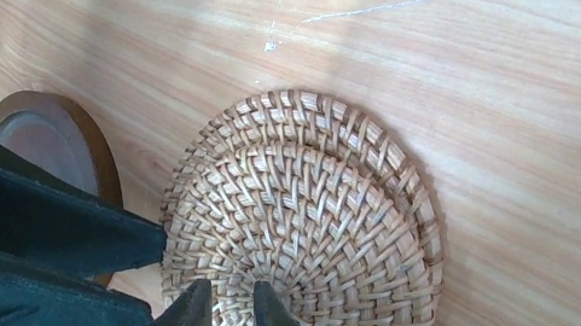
how far in front of the tool tip is the dark brown round wooden coaster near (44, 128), along the approach
Approximately 0.094 m.
Where's the dark brown round wooden coaster relative to the claw, left or right?
Left.
